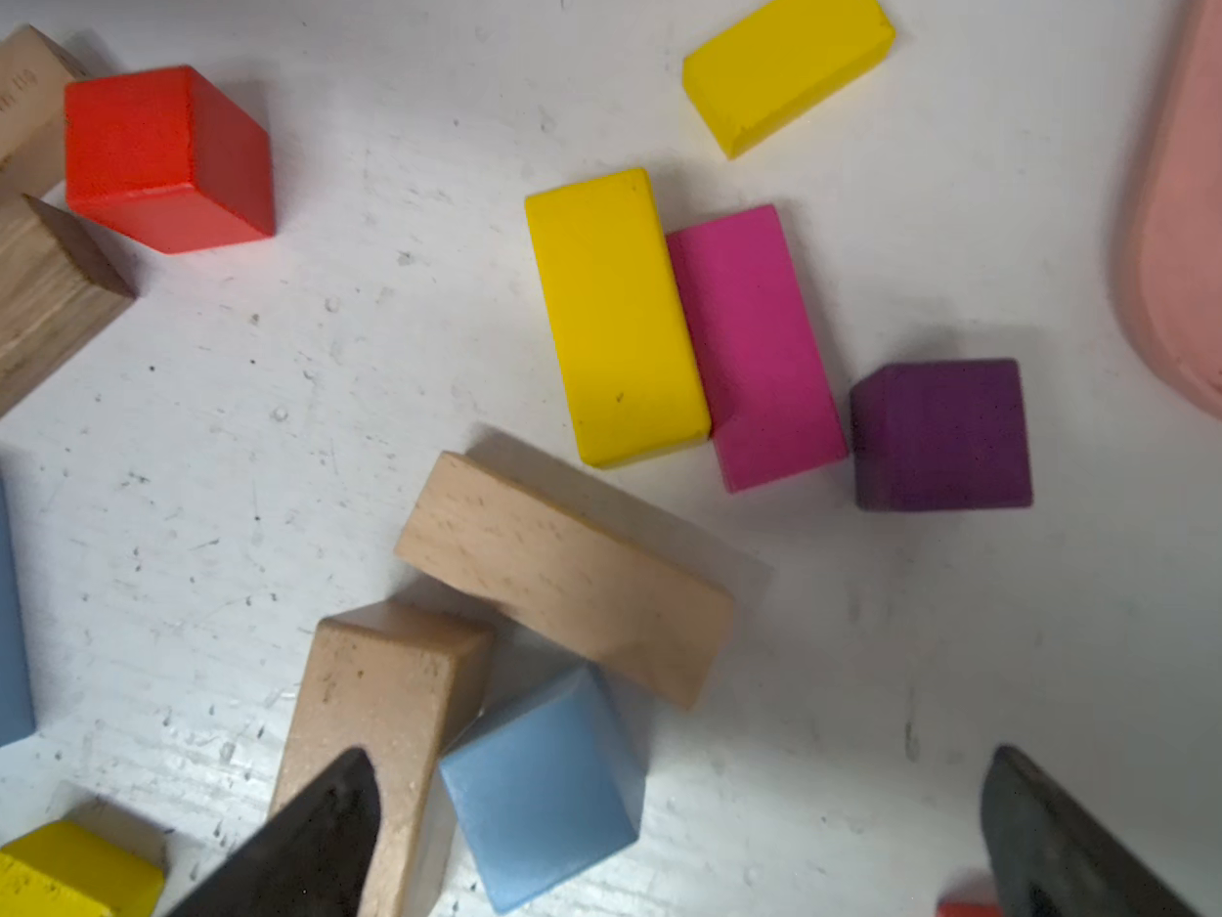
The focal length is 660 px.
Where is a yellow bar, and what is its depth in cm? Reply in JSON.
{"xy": [618, 322], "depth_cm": 14.2}
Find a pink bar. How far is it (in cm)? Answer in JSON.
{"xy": [748, 322], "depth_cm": 15.4}
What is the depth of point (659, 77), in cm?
18.0
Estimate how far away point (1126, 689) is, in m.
0.16
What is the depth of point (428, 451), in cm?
16.6
